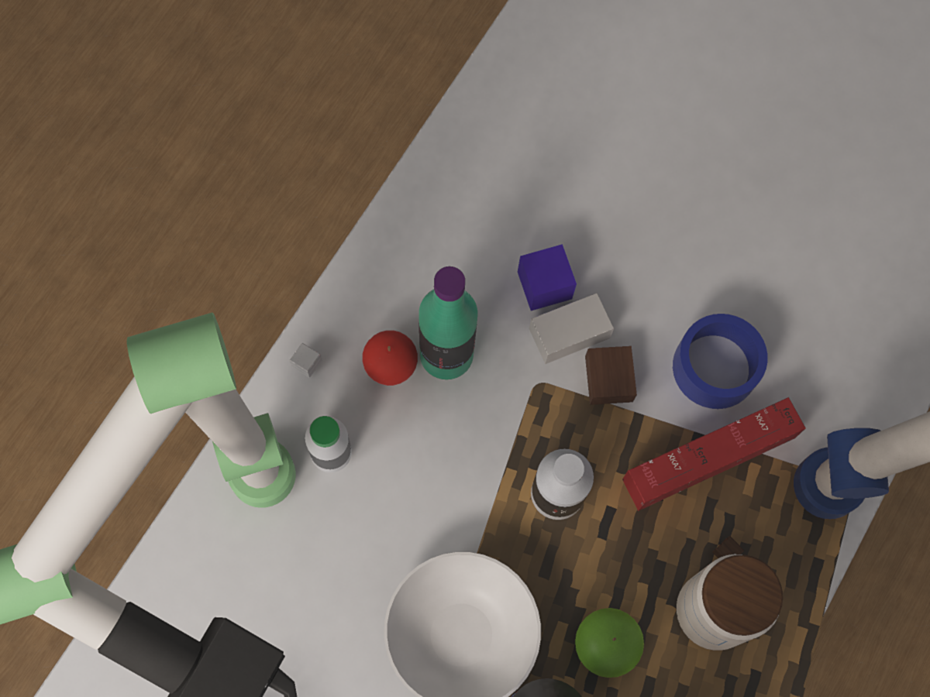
| the jar @ (729, 602) observed depth (meters) | 1.27 |
| farthest of pixel (357, 26) and the bowl @ (462, 628) | pixel (357, 26) |
| the bottle @ (447, 326) distance to camera (meters) | 1.32 |
| camera range to pixel (459, 234) (meters) | 1.53 |
| range the bottle @ (447, 326) to pixel (850, 509) (meters) | 0.47 |
